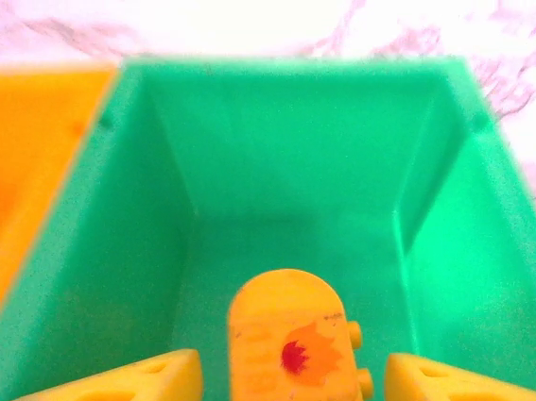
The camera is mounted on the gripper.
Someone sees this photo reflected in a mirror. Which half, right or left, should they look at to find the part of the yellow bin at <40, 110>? right
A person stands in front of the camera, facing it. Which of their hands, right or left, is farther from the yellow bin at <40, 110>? left
